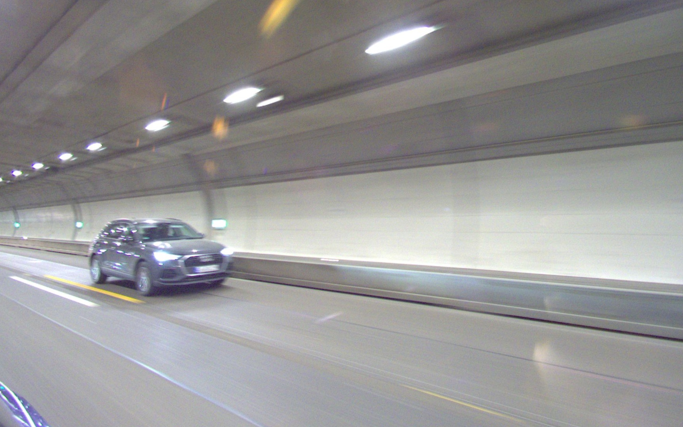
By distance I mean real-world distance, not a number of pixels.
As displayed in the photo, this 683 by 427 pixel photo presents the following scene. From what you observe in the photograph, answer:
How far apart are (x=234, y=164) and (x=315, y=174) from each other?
4684mm

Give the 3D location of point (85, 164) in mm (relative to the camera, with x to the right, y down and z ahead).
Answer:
(-14726, -2715, 22382)

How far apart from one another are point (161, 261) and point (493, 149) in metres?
8.89

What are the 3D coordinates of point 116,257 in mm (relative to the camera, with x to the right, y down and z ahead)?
(-5101, 970, 8845)

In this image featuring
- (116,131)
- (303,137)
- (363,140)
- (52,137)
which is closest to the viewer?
(363,140)

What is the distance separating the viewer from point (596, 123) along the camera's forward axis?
9.02 m

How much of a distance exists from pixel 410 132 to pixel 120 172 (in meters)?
20.1

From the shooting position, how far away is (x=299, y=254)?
604 inches

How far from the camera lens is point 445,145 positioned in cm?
1139

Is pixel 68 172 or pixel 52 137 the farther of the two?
pixel 68 172

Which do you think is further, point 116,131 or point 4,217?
point 4,217

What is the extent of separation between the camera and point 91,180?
89.6ft

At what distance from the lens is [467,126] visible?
423 inches

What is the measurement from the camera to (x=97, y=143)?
17.3m

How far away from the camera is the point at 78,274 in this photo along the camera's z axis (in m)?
11.1

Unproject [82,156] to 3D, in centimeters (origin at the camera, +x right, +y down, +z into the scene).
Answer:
(-1387, -297, 2090)

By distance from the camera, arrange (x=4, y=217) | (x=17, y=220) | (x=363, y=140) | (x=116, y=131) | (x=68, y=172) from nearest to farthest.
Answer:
1. (x=363, y=140)
2. (x=116, y=131)
3. (x=68, y=172)
4. (x=17, y=220)
5. (x=4, y=217)

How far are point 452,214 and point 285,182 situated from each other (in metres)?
7.16

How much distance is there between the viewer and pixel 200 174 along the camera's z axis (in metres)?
19.4

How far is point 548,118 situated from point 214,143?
1271 centimetres

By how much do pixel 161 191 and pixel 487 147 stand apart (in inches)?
729

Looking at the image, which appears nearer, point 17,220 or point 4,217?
point 17,220

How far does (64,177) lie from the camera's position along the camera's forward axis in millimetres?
28328
